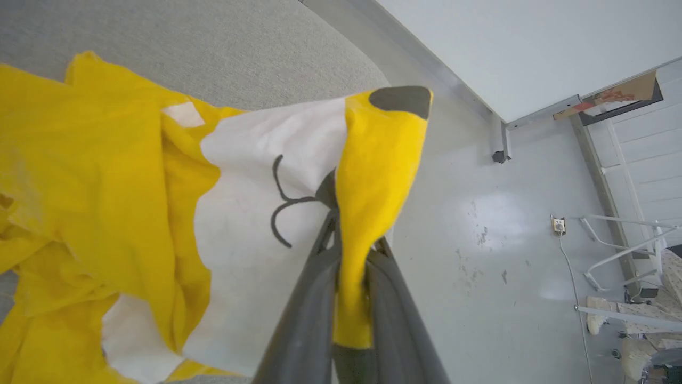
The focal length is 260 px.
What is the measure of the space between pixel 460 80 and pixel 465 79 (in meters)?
0.023

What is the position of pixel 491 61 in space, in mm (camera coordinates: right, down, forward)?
(582, -500, 1007)

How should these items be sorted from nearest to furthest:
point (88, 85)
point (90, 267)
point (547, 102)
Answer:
point (90, 267), point (88, 85), point (547, 102)

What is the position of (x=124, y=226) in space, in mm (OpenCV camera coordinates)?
(-91, 15, 109)

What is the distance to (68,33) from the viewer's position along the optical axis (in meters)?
0.154

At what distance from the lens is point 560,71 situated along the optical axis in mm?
1017

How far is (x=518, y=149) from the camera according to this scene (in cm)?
157.1

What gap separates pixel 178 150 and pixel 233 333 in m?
0.092

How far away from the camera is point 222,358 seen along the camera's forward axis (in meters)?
0.111

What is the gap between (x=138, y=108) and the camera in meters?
0.130

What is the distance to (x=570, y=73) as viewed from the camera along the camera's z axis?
40.29 inches

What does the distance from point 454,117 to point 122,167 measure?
1353mm

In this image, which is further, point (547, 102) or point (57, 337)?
point (547, 102)

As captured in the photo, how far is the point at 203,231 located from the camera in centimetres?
11.8

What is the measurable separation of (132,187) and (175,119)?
5.1cm

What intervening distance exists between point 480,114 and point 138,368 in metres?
1.621

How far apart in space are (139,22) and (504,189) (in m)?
1.556

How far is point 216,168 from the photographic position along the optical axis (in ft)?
0.415

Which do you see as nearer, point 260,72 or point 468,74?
point 260,72

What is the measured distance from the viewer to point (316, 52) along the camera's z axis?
0.289 meters

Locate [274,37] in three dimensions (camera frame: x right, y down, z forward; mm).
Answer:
(-65, -150, 256)

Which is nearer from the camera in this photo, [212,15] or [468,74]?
[212,15]

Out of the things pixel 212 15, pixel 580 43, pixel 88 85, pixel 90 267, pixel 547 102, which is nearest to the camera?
pixel 90 267
